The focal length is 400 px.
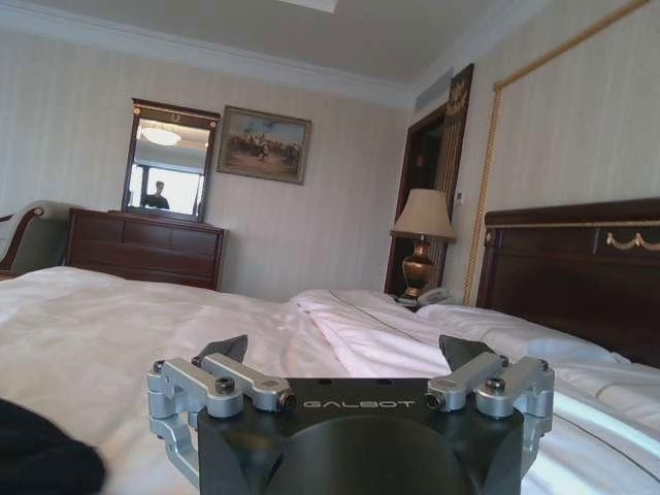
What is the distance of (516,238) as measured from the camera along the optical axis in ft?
6.480

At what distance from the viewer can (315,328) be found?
4.237 feet

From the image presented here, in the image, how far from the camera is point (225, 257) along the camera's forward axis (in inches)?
146.05

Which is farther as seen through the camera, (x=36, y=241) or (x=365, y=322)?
(x=36, y=241)

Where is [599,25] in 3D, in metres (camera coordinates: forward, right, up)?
(1.681, 1.152, 0.946)

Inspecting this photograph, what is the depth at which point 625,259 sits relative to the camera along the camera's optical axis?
1.370m

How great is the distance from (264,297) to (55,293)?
8.580 feet

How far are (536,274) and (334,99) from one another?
2660 mm

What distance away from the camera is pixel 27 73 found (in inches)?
132.07

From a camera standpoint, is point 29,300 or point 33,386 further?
point 29,300

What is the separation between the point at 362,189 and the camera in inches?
152.95

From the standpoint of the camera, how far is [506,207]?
215.2 centimetres

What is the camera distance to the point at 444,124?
315.9cm

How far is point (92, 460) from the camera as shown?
1.555ft

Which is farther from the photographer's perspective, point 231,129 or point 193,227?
point 231,129

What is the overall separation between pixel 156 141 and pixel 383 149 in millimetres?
2070

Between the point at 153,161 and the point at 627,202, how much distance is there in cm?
338.6

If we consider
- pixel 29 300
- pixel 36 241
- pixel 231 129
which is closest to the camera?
pixel 29 300

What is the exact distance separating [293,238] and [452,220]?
5.152ft

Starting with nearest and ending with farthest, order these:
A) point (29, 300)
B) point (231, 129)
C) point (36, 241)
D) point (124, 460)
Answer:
point (124, 460), point (29, 300), point (36, 241), point (231, 129)

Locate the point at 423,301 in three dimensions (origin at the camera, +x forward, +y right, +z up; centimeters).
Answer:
(234.3, 56.9, -29.7)

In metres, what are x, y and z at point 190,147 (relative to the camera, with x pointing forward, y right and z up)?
(3.569, -1.192, 0.907)

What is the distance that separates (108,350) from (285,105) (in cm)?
329.2
